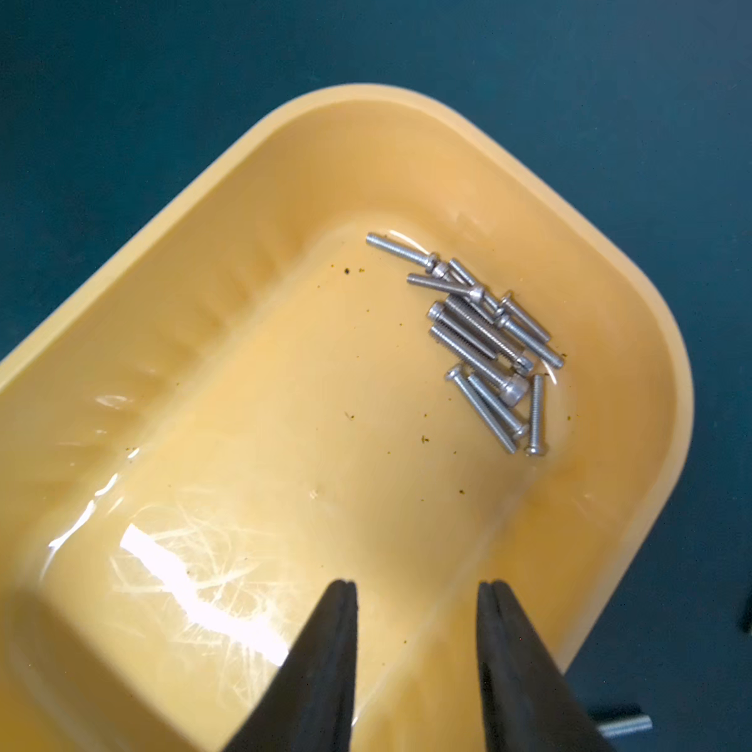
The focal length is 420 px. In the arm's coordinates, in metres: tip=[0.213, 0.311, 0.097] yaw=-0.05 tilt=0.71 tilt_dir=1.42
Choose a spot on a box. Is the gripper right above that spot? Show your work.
Box: pixel (296, 376)
Spot straight below the gripper: (383, 552)
Error right in the image ≈ -0.040 m
Error up in the image ≈ 0.069 m
Image right, in the arm's axes = (cos(yaw), sin(yaw)) = (cos(-0.05), sin(-0.05)) = (0.999, -0.050)
Image up, in the arm's axes = (-sin(yaw), cos(yaw)) = (0.050, 0.999)
Move = error right · image right + error up · image up = -0.040 · (0.999, -0.050) + 0.069 · (0.050, 0.999) = (-0.037, 0.071) m
New position = tip + move = (0.213, 0.311) + (-0.037, 0.071) = (0.176, 0.382) m
Length of the move = √((-0.037)² + 0.071²) = 0.080 m
Lined up (within 0.02 m)? 0.080 ≥ 0.02, so no
